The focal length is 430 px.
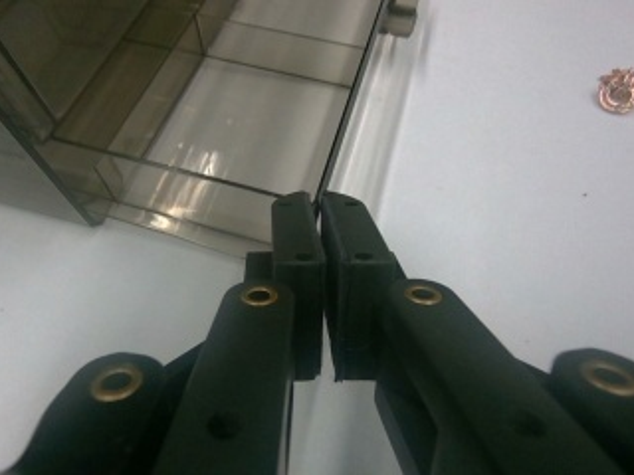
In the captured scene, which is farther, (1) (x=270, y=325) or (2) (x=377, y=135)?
(2) (x=377, y=135)

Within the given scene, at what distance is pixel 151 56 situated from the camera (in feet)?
0.451

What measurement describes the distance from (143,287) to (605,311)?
131 mm

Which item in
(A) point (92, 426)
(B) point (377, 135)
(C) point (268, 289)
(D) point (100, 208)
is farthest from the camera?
(B) point (377, 135)

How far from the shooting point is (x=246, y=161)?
0.148 meters

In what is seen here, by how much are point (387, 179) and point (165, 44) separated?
0.089 metres

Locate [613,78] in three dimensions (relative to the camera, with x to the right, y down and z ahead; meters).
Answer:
(0.110, -0.060, 0.168)

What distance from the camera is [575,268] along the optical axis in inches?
5.15

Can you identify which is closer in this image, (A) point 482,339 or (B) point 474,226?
(A) point 482,339

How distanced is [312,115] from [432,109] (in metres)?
0.045

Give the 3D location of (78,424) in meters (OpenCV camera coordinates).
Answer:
(-0.029, 0.023, 0.050)

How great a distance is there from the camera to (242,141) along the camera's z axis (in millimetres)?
152

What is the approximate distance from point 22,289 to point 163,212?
4.7cm

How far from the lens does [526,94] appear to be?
0.547 feet

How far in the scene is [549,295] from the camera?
0.126m

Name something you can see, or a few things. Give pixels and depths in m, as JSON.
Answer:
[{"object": "drawer", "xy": [262, 119], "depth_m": 0.158}]

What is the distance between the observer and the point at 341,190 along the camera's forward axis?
5.62 inches

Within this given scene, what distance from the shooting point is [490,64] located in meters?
0.175
